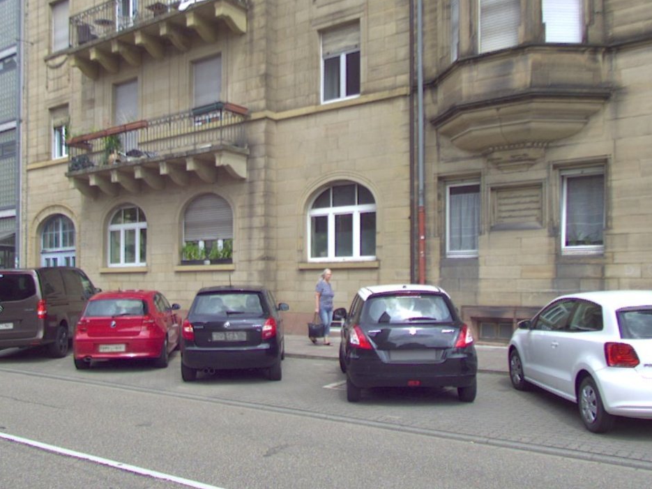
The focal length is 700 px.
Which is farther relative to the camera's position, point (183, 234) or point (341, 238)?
point (183, 234)

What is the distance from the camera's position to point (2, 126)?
25.2 meters

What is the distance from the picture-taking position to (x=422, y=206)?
1533cm

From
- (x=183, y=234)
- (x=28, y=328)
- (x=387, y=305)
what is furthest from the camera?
(x=183, y=234)

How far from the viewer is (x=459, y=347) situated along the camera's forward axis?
9.01 meters

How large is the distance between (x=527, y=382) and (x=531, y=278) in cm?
427

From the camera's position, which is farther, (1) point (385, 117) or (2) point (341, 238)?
(2) point (341, 238)

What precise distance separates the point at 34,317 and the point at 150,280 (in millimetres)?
6410

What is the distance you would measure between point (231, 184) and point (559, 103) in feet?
26.4

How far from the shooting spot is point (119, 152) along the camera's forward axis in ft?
62.4

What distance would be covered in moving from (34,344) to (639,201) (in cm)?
1146

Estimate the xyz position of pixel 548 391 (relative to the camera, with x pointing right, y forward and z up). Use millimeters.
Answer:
(3081, 10312, -2020)

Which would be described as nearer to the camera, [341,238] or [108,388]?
[108,388]

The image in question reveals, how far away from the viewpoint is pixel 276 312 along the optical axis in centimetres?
1146

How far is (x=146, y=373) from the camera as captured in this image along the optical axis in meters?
12.0

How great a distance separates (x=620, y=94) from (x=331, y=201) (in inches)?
251

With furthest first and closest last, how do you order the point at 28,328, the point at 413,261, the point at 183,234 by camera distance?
the point at 183,234
the point at 413,261
the point at 28,328

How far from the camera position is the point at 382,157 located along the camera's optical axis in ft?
52.6

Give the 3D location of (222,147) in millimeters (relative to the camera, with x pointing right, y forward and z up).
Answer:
(-2550, 16793, 2289)

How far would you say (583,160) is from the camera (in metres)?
13.8

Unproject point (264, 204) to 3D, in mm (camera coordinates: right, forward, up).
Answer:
(-1557, 17287, 954)

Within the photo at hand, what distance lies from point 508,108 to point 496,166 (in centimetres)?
140

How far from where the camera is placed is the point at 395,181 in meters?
15.8
